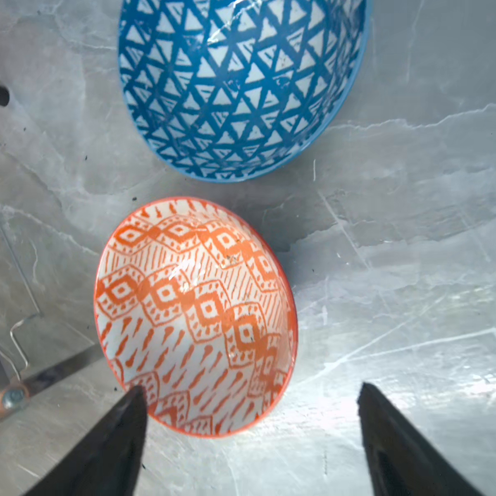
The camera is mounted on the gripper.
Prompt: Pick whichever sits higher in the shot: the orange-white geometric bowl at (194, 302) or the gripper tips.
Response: the orange-white geometric bowl at (194, 302)

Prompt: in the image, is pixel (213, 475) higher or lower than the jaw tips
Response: lower

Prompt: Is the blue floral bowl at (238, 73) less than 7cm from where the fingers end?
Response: no

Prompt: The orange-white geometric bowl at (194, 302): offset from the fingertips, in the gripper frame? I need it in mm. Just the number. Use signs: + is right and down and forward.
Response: [-38, 34, 93]

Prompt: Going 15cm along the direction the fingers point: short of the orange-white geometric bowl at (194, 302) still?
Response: no

